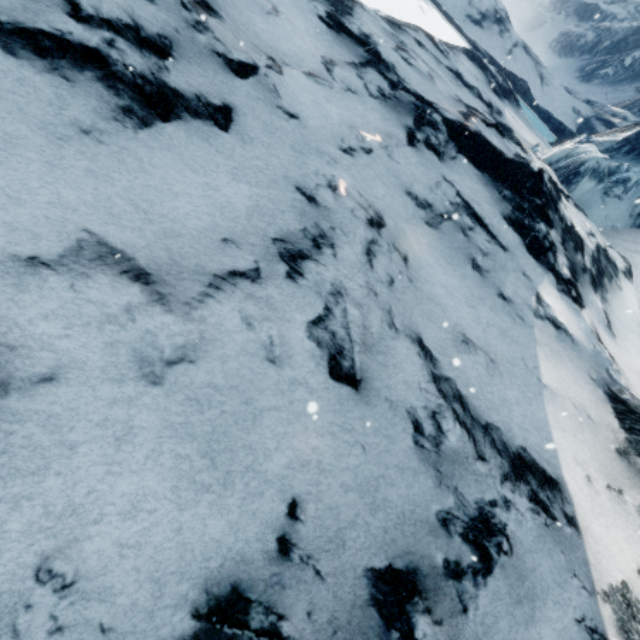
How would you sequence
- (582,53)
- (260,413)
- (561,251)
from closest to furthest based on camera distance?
(260,413) → (561,251) → (582,53)

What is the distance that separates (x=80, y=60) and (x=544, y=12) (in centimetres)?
7860

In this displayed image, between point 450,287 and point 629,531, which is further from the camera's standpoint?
point 450,287

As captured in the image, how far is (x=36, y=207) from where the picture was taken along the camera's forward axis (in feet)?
13.5

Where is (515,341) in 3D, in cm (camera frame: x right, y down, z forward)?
(354, 39, 781)

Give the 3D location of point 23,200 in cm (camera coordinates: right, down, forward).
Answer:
(-242, -98, 408)

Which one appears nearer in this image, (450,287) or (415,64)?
(450,287)

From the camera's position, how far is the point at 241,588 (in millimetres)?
3080

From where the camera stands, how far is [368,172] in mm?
8158

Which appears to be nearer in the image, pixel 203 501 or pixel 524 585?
pixel 203 501

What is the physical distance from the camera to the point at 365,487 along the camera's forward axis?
13.1ft

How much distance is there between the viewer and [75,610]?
269 centimetres

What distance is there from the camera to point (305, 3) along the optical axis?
11515 millimetres

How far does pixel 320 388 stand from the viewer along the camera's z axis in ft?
14.6

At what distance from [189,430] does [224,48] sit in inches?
242

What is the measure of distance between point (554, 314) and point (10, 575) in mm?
9384

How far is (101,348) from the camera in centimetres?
357

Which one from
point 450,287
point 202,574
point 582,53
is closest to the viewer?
point 202,574

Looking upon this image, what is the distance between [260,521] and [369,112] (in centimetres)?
876

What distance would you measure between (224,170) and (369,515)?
14.5 ft

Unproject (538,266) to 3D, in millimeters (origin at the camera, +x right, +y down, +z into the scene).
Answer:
(5128, -1252, 10124)

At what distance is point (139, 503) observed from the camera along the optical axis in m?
3.14

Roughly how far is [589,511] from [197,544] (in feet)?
16.9
